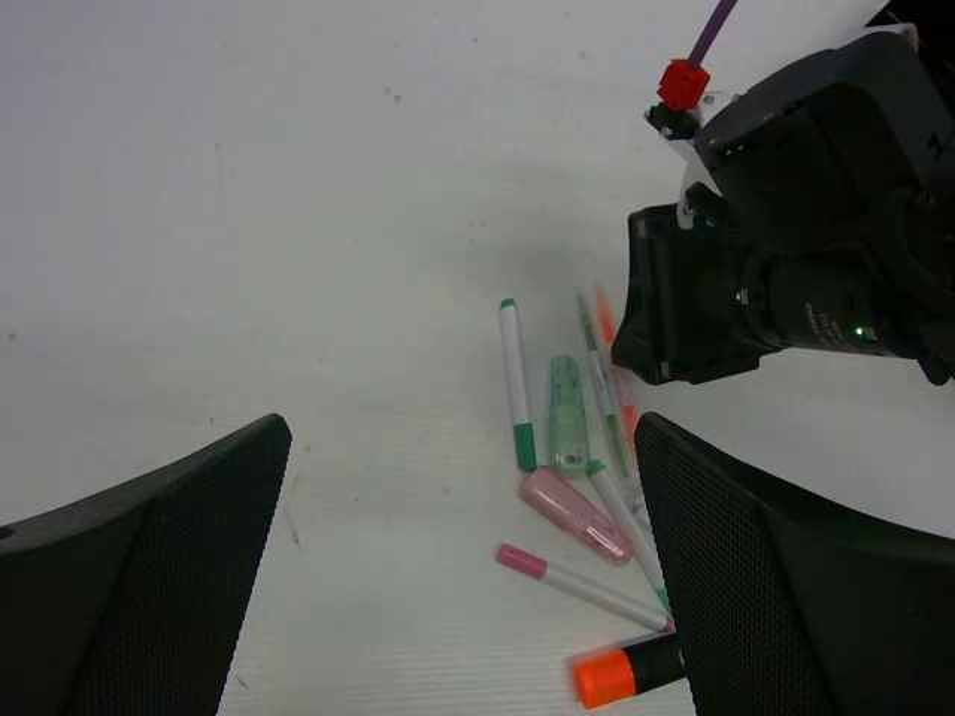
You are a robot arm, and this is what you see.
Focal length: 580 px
**Question:** Starting from the centre of the picture, which direction leads toward the orange-ended highlighter at (x=624, y=399), left or right?
**Answer:** right

**Question:** In the camera image, if the gripper moves a little to the left, is it moving away from or toward the orange-ended highlighter at (x=624, y=399)?
**Answer:** away from

